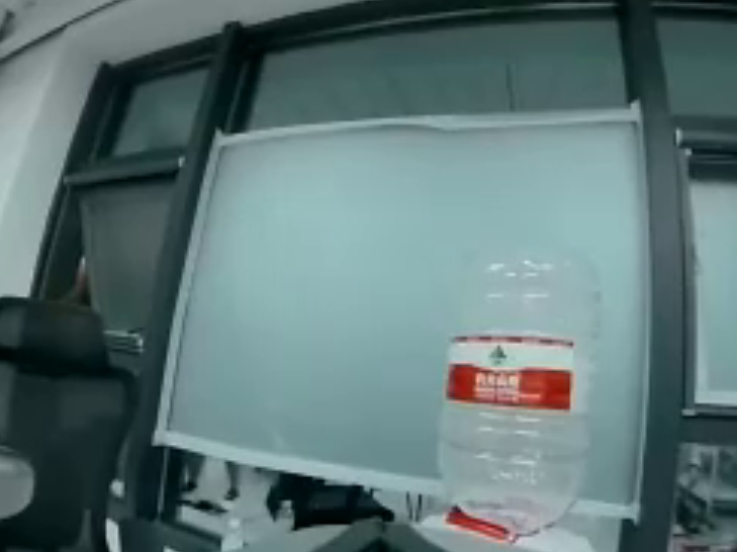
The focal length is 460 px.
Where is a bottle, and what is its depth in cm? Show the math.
Pixel: (514, 450)
Opposite edges: (446, 389), (585, 400)
Span in the image = √((585 - 446)² + (400 - 389)²) = 139 px
True span ≈ 20.0 cm
Distance = focal length · true span / span in the image = 460 · 20.0 / 139 = 66.2 cm
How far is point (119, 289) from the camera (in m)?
1.770
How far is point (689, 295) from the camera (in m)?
1.065
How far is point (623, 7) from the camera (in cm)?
130.8
